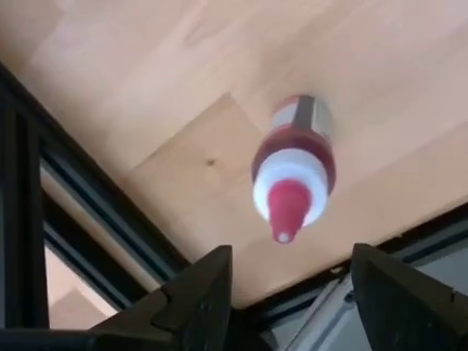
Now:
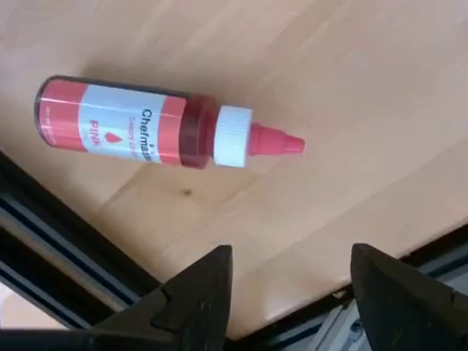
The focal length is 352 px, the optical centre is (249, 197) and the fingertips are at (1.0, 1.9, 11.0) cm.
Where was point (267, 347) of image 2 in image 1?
[265, 318]
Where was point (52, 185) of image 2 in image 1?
[90, 148]
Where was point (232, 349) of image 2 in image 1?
[234, 317]
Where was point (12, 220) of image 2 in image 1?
[59, 180]
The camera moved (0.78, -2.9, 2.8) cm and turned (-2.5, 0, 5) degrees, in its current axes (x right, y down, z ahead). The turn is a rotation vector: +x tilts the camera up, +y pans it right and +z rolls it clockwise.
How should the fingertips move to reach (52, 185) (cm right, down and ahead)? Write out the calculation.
Match in image 1: (90, 148)
Lens distortion: small
Corrected for the turn = (90, 148) rotated by (2.5, 0, -5) degrees = (85, 146)
Shift in y = 146 - 185 = -39 px
Pixels from centre = 146 - 197 = -51 px
Depth = (focal length * move down - pixels from centre * move ahead) / shift = (352 * (-2.9) - (-51) * 2.8) / (-39) = (-1020.8 - (-142.8)) / (-39) = -878 / (-39) = 22.5 cm
Right of the camera = (x - centre x) * depth / focal length = (52 - 249) * 22.5 / 352 = -12.6 cm
Down from the camera = (y - centre y) * depth / focal length = (185 - 197) * 22.5 / 352 = -0.8 cm
From the fingertips = (right, down, depth) - fingertips = (-12.6, -0.8, 22.5) - (1.0, 1.9, 11.0) = (-13.6, -2.7, 11.5) cm
Would the fingertips close on that exact spot? no
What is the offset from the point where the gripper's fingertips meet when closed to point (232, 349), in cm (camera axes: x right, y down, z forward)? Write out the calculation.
Match in image 1: (234, 317)
Lens distortion: small
Corrected for the turn = (234, 317) rotated by (2.5, 0, -5) degrees = (244, 301)
Shift in y = 301 - 349 = -48 px
Pixels from centre = 301 - 197 = 104 px
Depth = (focal length * move down - pixels from centre * move ahead) / shift = (352 * (-2.9) - 104 * 2.8) / (-48) = (-1020.8 - 291.2) / (-48) = -1312 / (-48) = 27.3 cm
Right of the camera = (x - centre x) * depth / focal length = (232 - 249) * 27.3 / 352 = -1.3 cm
Down from the camera = (y - centre y) * depth / focal length = (349 - 197) * 27.3 / 352 = 11.8 cm
From the fingertips = (right, down, depth) - fingertips = (-1.3, 11.8, 27.3) - (1.0, 1.9, 11.0) = (-2.3, 9.9, 16.3) cm
Would the fingertips close on that exact spot? no
